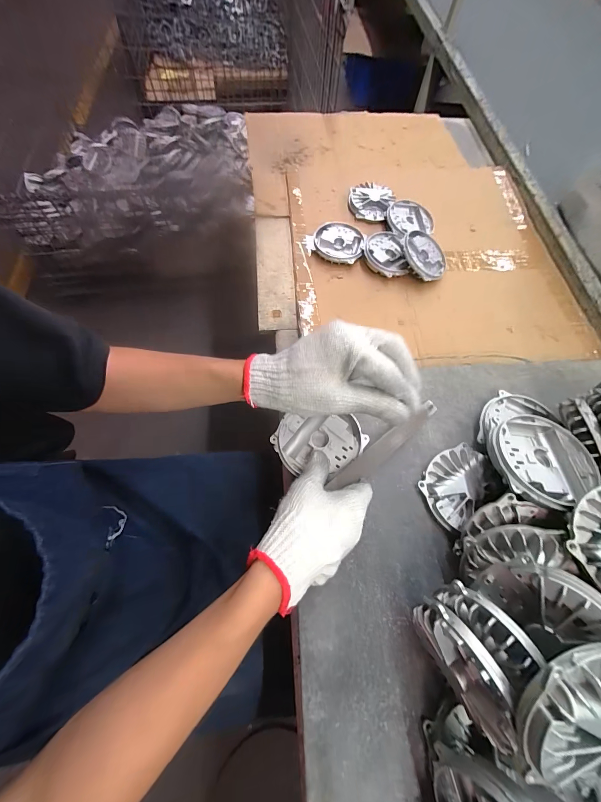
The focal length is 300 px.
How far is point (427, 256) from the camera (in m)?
0.597
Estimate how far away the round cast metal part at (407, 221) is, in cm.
65.6
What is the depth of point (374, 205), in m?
0.673
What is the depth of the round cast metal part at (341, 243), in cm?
63.7
